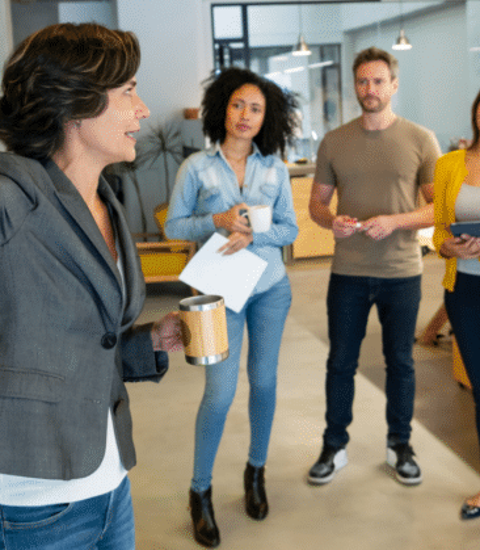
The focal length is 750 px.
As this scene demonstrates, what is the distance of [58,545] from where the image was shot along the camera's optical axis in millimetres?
1222

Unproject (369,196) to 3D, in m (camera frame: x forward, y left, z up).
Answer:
(3.04, -0.52, 0.32)

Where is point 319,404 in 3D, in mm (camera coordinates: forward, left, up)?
(4270, -436, -710)

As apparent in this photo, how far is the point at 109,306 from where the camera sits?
3.99ft

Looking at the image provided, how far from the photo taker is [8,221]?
3.56 ft

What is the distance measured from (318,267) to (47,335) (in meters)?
7.32

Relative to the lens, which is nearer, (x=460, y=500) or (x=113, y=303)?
(x=113, y=303)

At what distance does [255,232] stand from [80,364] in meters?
1.49

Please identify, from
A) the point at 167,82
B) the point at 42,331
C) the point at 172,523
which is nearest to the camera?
the point at 42,331

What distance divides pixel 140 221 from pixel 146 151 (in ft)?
3.05

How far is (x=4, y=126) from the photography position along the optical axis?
48.2 inches

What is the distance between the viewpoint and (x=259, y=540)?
2869mm

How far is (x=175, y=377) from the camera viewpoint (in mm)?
4873

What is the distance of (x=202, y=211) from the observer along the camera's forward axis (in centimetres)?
279

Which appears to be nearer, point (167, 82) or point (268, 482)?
point (268, 482)

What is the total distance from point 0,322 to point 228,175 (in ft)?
5.57

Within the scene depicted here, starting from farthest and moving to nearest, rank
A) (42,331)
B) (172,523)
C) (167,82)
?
1. (167,82)
2. (172,523)
3. (42,331)

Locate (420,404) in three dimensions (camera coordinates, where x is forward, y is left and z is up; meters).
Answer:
(4.18, -0.97, -0.69)

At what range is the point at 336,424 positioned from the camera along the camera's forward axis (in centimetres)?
331

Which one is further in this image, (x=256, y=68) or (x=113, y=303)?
(x=256, y=68)

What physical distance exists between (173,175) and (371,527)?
7.02 metres

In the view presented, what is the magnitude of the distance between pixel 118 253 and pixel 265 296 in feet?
4.62

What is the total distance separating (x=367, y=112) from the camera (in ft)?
9.97
